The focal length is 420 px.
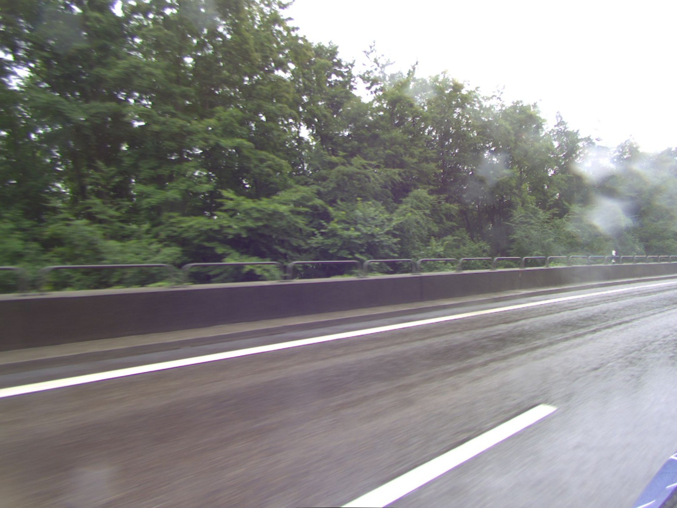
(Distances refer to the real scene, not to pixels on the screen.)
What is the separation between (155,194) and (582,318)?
14070 millimetres

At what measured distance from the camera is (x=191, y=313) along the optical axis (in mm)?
7363

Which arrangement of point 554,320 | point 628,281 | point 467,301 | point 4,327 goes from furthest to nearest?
1. point 628,281
2. point 467,301
3. point 554,320
4. point 4,327

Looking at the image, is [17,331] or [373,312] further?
[373,312]

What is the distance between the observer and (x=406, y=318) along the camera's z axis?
9.30 m

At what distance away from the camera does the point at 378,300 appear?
10.3m

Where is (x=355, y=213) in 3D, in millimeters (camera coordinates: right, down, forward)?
(728, -1667, 18225)

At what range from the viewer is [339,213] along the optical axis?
681 inches

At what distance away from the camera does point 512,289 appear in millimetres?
14239

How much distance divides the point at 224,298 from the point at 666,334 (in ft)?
26.8

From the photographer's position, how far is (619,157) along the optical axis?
4647cm

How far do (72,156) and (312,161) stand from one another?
41.0ft

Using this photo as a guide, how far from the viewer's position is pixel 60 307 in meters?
6.20

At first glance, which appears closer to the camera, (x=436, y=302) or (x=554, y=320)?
(x=554, y=320)

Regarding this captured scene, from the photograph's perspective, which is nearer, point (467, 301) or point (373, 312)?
point (373, 312)

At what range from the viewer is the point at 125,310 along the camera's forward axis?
264 inches

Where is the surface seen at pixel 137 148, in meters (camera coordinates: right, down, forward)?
(-7.86, -3.99, 16.59)

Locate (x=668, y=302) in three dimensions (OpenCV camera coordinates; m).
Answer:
(9.61, 1.36, 12.04)

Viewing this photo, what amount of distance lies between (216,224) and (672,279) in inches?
913

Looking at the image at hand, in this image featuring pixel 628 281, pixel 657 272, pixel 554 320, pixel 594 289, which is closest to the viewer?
pixel 554 320

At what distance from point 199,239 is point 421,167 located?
1769 centimetres

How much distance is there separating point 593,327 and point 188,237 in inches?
521

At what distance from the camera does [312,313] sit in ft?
29.3
